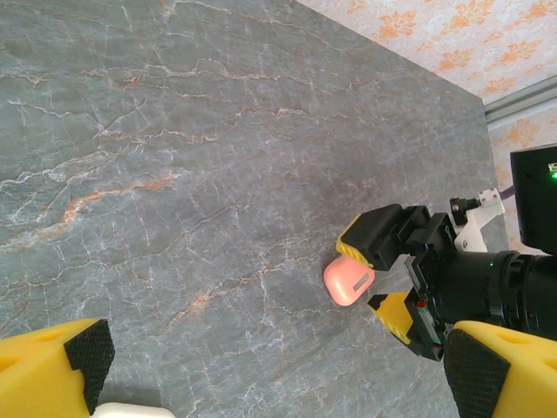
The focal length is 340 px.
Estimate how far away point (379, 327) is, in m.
0.375
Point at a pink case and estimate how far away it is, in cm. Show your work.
Location: (346, 278)
Endpoints: (331, 263), (362, 294)
Span in the image = sqrt((362 - 331)^2 + (294 - 263)^2) = 44 px
Real span: about 4.4 cm
Distance from the camera = focal length * real span / span in the image = 340 * 4.4 / 44 = 34.0 cm
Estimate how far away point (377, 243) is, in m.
0.271
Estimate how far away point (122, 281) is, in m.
0.244
